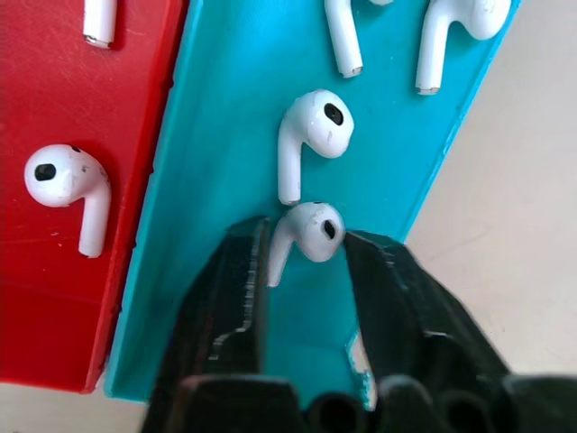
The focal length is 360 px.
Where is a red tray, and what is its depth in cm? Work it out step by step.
Position in the image: (77, 94)
Opposite edges: (86, 392), (93, 47)
Apparent span = sqrt((93 - 86)^2 + (392 - 47)^2) = 345 px
True span: about 8.6 cm
Depth = focal length * true span / apparent span = 360 * 8.6 / 345 = 9.0 cm
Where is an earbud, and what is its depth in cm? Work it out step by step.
Position in the image: (63, 175)
Opposite edges: (39, 149), (105, 226)
Apparent span = sqrt((105 - 39)^2 + (226 - 149)^2) = 101 px
True span: about 2.5 cm
Depth = focal length * true span / apparent span = 360 * 2.5 / 101 = 8.9 cm
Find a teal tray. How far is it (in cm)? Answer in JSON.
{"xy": [253, 54], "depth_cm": 8.9}
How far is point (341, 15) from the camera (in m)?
0.09
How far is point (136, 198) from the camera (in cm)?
7.8
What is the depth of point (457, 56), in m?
0.10
